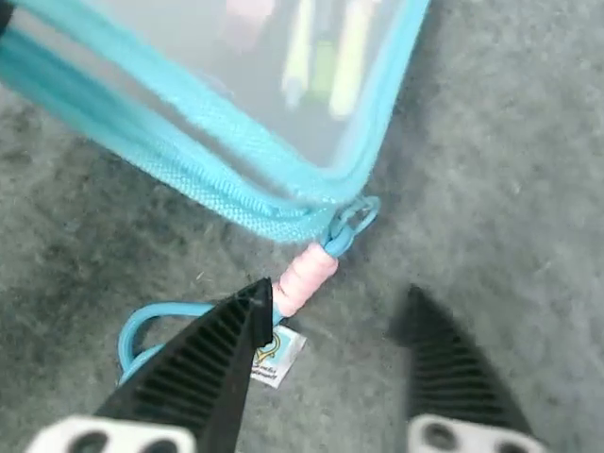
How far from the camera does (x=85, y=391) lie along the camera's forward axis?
0.626 feet

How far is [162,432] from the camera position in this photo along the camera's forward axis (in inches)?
2.90

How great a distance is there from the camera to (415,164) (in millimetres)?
225

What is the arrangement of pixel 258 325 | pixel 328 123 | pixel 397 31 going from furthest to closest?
1. pixel 328 123
2. pixel 397 31
3. pixel 258 325

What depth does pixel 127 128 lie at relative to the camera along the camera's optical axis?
138 millimetres

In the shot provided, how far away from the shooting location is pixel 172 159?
141 millimetres

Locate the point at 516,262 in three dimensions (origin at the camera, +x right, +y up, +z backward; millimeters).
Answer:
(106, -19, -221)

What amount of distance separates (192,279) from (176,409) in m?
0.12

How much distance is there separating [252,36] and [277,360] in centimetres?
15.7

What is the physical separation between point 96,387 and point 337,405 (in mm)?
109

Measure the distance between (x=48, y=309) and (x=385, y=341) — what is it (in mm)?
157

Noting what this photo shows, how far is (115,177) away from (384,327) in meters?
0.15

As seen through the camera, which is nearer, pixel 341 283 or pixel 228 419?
pixel 228 419

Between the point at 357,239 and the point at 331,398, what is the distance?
7.7 cm

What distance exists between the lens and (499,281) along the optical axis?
218mm

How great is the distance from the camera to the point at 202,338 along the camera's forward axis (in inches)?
4.10

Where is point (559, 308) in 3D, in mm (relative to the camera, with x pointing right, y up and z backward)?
(127, -42, -219)

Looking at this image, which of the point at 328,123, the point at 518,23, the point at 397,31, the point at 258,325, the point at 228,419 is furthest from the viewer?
the point at 518,23

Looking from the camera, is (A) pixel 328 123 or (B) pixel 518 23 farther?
(B) pixel 518 23

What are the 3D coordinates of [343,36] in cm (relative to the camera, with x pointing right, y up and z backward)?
(1.7, 10.0, -22.3)

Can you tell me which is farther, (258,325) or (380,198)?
(380,198)

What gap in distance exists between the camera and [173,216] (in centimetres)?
20.6

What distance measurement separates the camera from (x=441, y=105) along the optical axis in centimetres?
23.7
